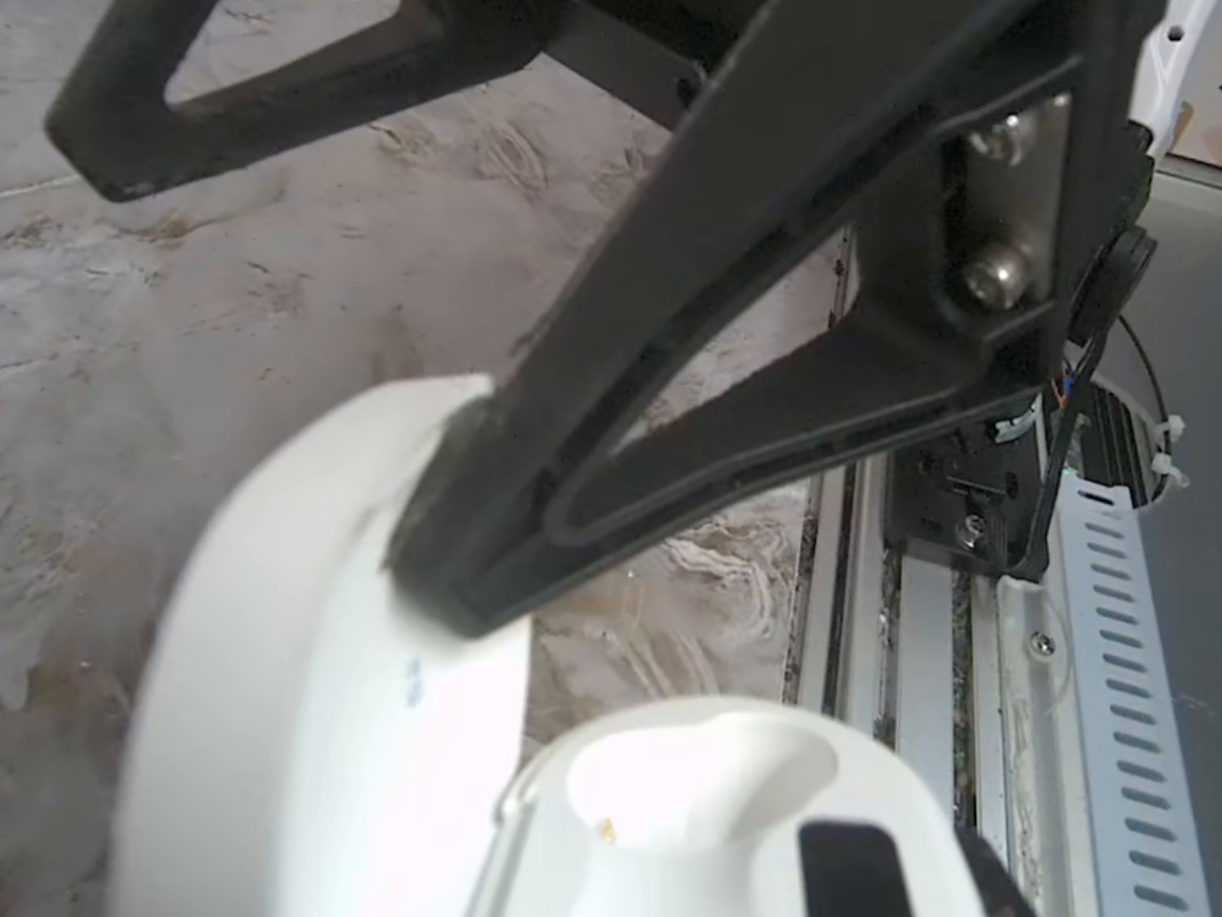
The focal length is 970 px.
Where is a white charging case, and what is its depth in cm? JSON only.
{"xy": [754, 891], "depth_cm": 7.0}
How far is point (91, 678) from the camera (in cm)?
31.9
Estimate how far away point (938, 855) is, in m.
0.073
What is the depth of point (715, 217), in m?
0.083
